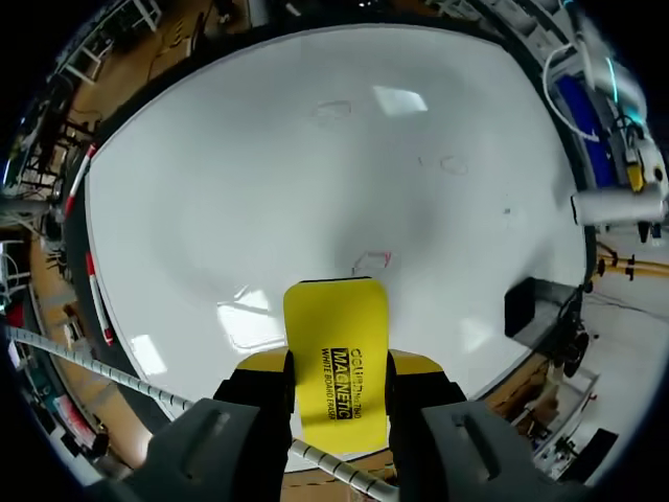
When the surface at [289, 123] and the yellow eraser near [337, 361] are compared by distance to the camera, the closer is the yellow eraser near [337, 361].
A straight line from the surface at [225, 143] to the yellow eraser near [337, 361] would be 221 millimetres long.
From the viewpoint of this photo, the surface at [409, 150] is 205 millimetres away.
